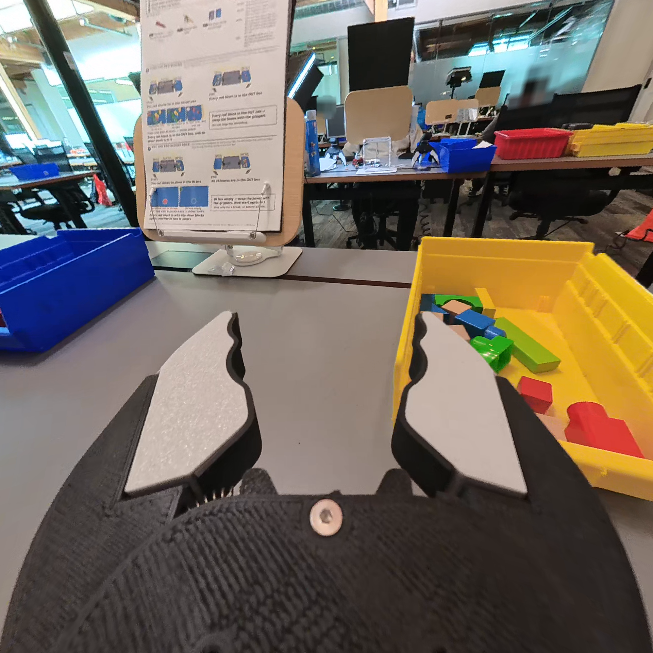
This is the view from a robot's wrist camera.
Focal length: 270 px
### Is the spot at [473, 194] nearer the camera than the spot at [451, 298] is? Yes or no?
No.

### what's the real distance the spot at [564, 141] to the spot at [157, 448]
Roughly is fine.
1.9 m.

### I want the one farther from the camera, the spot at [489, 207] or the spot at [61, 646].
The spot at [489, 207].

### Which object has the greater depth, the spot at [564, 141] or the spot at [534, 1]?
The spot at [534, 1].

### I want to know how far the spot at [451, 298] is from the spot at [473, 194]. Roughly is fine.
3.9 m.

